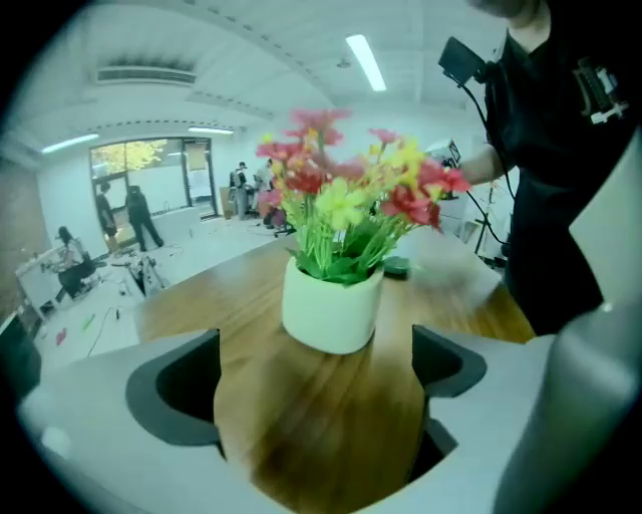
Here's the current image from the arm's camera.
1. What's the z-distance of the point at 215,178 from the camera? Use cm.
Roughly 392.0 cm from the viewpoint.
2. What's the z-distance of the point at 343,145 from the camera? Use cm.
Roughly 280.1 cm from the viewpoint.
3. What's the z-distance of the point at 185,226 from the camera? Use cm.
Roughly 269.9 cm from the viewpoint.
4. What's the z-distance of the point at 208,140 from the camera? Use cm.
Roughly 333.6 cm from the viewpoint.
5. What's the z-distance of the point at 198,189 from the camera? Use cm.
Roughly 369.1 cm from the viewpoint.
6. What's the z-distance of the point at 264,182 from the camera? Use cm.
Roughly 300.1 cm from the viewpoint.
